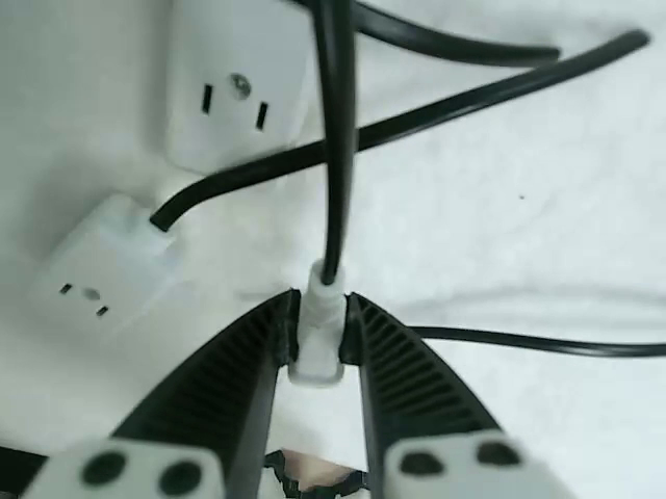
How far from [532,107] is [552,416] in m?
0.14

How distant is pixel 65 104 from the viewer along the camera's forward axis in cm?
12.0

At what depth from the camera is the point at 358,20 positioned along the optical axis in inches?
3.31

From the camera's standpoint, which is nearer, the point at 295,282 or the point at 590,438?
the point at 295,282

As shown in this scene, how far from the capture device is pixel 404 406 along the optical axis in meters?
0.09

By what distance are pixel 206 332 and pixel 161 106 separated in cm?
8.4

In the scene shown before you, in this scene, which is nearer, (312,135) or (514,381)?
(312,135)

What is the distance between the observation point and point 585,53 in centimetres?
10.2

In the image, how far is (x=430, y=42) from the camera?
90 millimetres

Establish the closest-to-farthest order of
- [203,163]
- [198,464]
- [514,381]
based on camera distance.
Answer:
[198,464], [203,163], [514,381]

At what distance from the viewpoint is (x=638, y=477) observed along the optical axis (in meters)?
0.22

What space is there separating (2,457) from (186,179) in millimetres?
199

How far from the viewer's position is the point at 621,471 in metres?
0.22

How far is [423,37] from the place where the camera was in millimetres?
89

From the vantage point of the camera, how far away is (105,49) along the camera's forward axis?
4.37 inches

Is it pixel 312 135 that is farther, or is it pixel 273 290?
pixel 273 290

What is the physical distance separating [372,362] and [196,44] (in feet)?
0.25

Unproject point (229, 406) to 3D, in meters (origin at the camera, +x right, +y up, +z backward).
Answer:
(-0.021, -0.030, -0.089)

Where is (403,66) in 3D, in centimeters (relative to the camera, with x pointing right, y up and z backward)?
(1.4, 4.3, -11.1)

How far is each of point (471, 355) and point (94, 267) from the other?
5.06 inches

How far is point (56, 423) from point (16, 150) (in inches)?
5.47

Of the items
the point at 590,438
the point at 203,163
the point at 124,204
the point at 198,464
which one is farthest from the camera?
the point at 590,438

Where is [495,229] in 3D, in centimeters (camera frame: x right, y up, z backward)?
(4.6, 0.6, -14.0)
